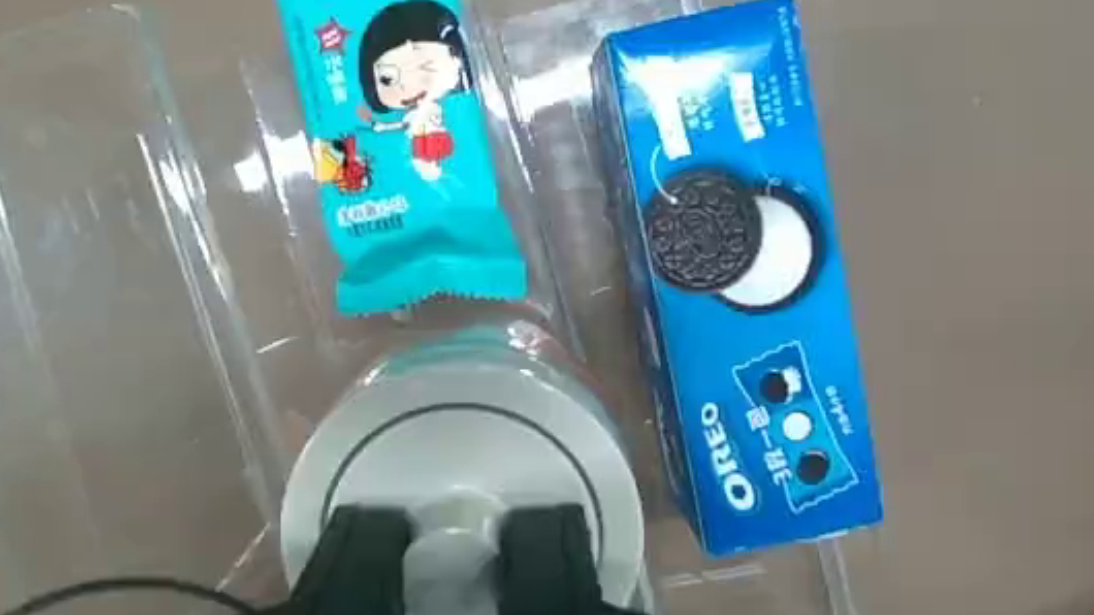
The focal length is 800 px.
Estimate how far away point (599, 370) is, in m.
0.34
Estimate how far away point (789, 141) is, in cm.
25.1
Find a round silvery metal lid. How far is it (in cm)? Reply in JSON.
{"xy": [459, 440], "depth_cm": 16.0}
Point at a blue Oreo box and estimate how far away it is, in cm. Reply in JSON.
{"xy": [702, 95], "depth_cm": 25.0}
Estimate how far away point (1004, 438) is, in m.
0.35
